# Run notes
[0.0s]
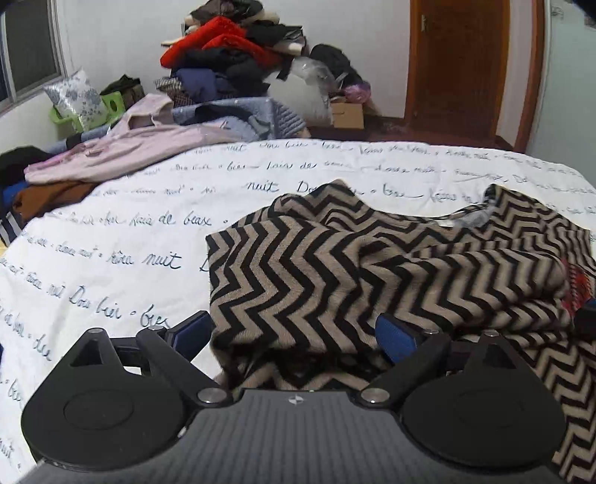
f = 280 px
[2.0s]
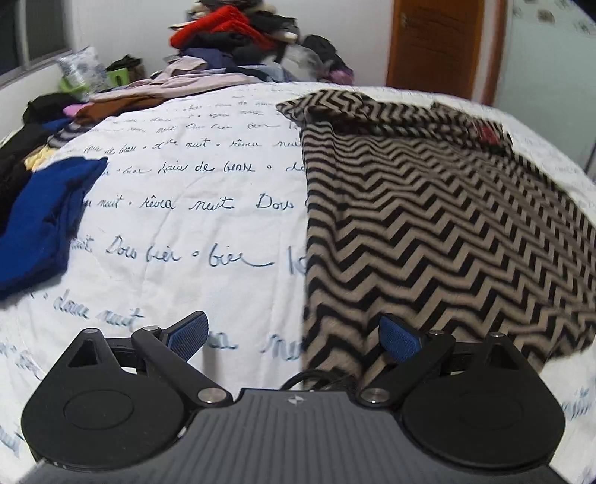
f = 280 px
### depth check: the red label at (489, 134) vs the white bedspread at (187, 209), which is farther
In terms of distance to the camera, between the red label at (489, 134) and the white bedspread at (187, 209) the larger belongs to the red label.

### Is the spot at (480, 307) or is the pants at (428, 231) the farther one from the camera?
Of the pair the spot at (480, 307) and the pants at (428, 231), the one farther out is the pants at (428, 231).

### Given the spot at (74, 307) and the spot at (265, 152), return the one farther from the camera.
Of the spot at (74, 307) and the spot at (265, 152), the camera is farther from the spot at (265, 152).

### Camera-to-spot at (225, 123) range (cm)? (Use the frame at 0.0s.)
The spot at (225, 123) sits 63.2 centimetres from the camera.

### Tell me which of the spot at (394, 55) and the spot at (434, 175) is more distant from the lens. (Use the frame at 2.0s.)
Between the spot at (394, 55) and the spot at (434, 175), the one lying at greater depth is the spot at (394, 55).

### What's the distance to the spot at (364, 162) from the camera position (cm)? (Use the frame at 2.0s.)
Relative to the camera, the spot at (364, 162) sits at a depth of 29.4 centimetres.

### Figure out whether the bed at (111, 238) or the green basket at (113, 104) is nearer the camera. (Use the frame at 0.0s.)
Looking at the green basket at (113, 104) and the bed at (111, 238), what sits nearer the lens is the bed.

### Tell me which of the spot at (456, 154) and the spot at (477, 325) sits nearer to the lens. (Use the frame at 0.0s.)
Weighing the spot at (456, 154) against the spot at (477, 325) for camera distance, the nearer is the spot at (477, 325).

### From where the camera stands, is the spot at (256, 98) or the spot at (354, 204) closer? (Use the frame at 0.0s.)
When the spot at (256, 98) and the spot at (354, 204) are compared by distance to the camera, the closer is the spot at (354, 204).

